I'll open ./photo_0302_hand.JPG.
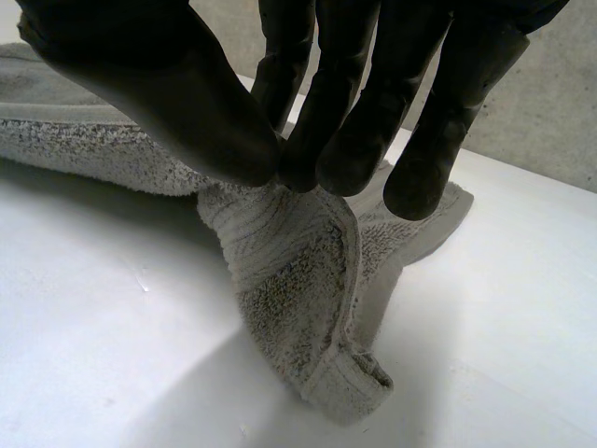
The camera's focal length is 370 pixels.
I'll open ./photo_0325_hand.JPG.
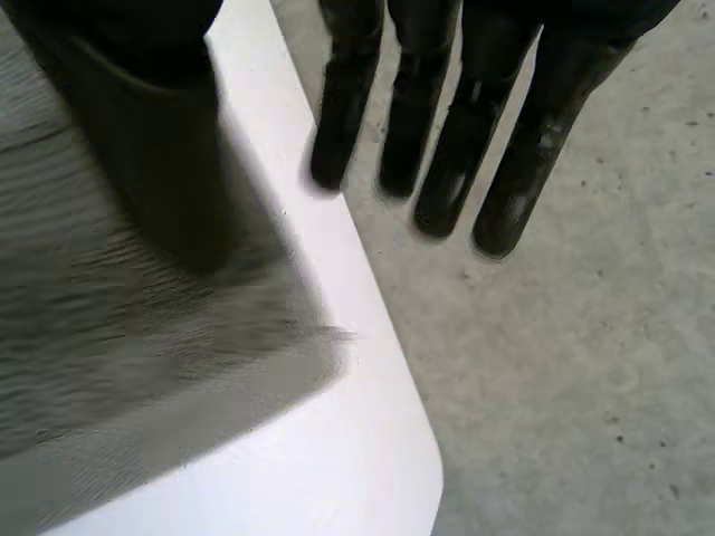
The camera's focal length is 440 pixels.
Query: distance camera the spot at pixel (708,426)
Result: approximately 18.0 inches
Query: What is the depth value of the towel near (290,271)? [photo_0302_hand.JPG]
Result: approximately 6.5 inches
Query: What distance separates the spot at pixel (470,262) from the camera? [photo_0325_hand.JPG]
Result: approximately 20.7 inches
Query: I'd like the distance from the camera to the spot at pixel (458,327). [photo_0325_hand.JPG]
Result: approximately 21.3 inches
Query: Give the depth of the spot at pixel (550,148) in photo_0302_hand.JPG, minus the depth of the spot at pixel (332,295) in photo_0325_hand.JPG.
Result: 5.5 inches
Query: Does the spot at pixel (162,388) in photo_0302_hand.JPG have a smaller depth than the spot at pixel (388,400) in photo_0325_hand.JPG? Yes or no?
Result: yes
